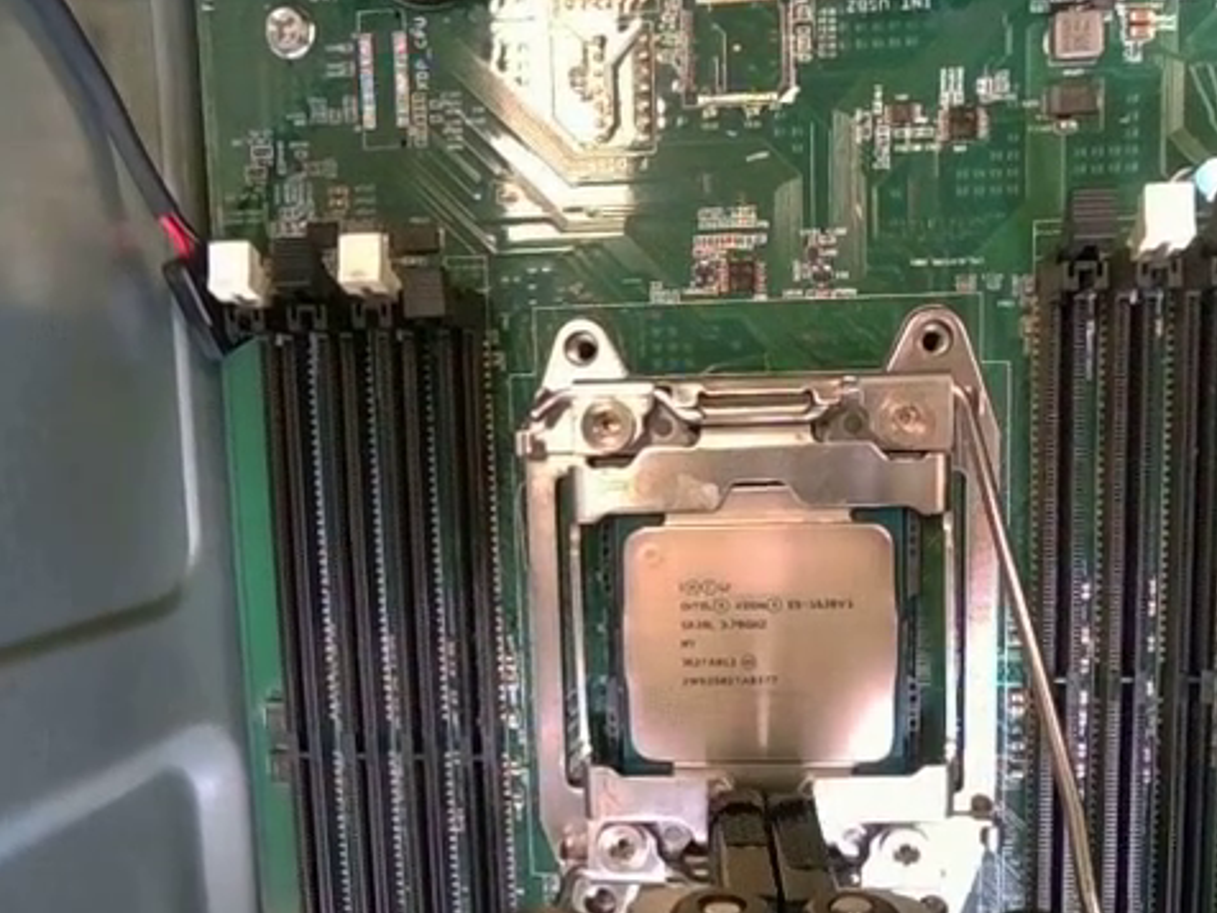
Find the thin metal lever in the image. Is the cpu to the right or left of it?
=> left
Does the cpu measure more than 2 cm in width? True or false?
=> true
